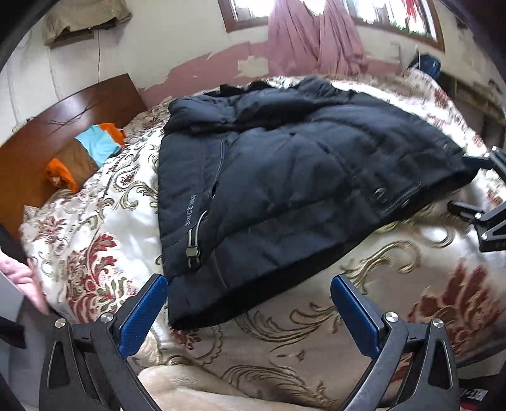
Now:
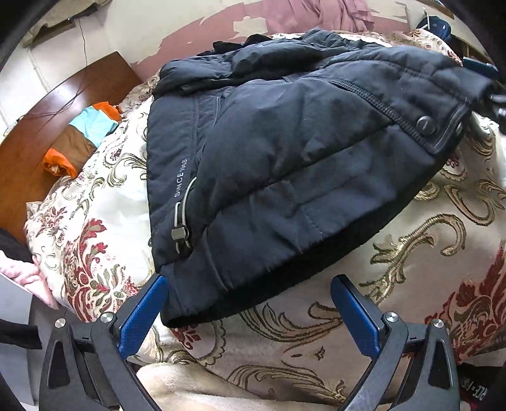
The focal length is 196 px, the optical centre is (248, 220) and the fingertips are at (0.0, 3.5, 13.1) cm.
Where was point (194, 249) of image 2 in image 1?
[203, 264]
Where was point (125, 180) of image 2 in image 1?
[136, 205]
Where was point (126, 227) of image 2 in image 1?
[135, 246]
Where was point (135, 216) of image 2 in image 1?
[144, 238]
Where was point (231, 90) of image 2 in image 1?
[234, 136]
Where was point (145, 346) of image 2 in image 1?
[145, 350]
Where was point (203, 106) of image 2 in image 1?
[210, 148]
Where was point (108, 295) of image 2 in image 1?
[114, 302]
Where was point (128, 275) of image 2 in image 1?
[134, 287]
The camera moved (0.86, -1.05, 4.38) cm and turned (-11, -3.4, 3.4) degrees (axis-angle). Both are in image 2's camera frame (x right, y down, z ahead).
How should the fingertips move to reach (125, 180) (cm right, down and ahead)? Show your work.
Same point in image 1: (136, 205)
Lens distortion: too large to triangulate
Depth ~ 23.3 cm
Right of the camera ~ -17.5 cm
Down from the camera ~ -5.6 cm
Offset = (right, down, depth) - fingertips = (-17.5, -5.6, 23.3) - (0.0, 3.5, 13.1) = (-17.5, -9.1, 10.2) cm
Would closing now pinch that exact spot? no
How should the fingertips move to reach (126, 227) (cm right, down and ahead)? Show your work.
Same point in image 1: (135, 246)
Lens distortion: too large to triangulate
Depth ~ 21.4 cm
Right of the camera ~ -15.7 cm
Down from the camera ~ 0.9 cm
Offset = (right, down, depth) - fingertips = (-15.7, 0.9, 21.4) - (0.0, 3.5, 13.1) = (-15.7, -2.6, 8.3) cm
Would closing now pinch that exact spot? no
